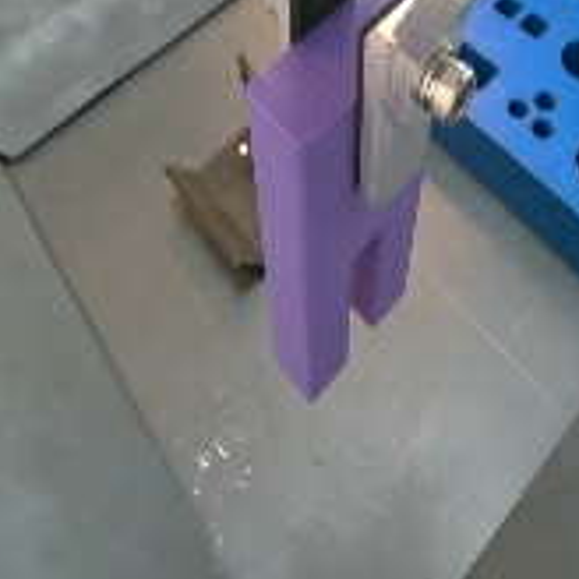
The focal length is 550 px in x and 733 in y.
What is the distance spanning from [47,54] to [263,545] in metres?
0.459

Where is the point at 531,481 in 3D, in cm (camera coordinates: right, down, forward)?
(17.8, 10.6, 40.1)

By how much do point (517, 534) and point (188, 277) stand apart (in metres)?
0.317

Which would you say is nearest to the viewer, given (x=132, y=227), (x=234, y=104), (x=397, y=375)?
(x=397, y=375)

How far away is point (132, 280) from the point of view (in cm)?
52.6

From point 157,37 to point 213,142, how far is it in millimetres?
145

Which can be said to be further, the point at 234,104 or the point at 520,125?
the point at 234,104

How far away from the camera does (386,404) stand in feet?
1.450

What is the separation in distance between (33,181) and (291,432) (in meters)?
0.354

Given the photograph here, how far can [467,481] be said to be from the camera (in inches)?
16.12

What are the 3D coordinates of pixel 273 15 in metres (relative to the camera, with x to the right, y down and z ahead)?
(-0.019, -0.247, 0.649)

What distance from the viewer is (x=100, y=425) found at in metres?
0.436

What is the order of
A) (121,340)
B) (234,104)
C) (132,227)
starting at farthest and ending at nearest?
(234,104), (132,227), (121,340)

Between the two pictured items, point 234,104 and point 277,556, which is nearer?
point 277,556

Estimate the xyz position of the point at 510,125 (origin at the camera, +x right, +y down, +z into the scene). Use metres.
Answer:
(0.196, -0.109, 0.470)

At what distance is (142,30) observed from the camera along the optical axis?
2.091ft

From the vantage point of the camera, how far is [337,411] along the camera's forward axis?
0.446m

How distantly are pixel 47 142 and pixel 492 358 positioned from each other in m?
0.493

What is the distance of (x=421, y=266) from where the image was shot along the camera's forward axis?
0.485 meters

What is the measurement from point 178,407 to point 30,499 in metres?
0.126

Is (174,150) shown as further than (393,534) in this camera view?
Yes

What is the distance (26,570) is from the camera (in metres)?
0.341

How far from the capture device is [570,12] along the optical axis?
0.516m
